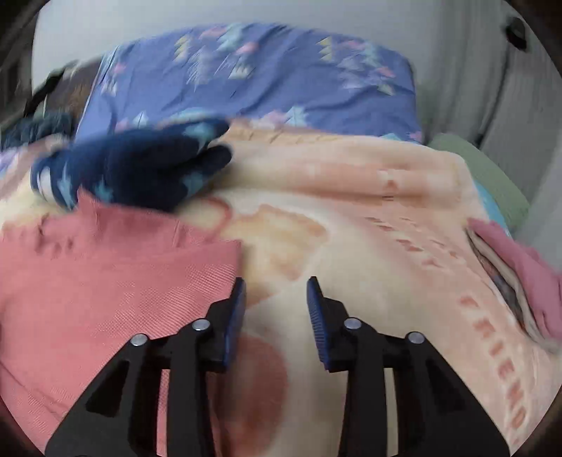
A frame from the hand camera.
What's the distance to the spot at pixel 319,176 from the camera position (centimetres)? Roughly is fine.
32 centimetres
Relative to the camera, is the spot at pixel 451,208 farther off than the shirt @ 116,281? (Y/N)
Y
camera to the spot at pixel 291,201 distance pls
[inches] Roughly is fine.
10 inches
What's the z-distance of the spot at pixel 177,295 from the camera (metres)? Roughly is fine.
0.11 metres
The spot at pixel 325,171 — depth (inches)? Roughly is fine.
13 inches
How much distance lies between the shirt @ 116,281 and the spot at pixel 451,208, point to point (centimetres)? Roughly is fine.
57 centimetres
